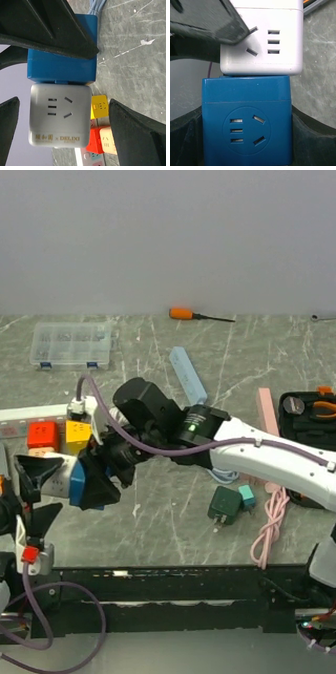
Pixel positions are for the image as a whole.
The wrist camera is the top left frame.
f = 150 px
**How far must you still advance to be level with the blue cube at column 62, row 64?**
Roughly 0.4 inches.

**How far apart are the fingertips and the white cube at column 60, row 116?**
Looks like 0.8 inches.

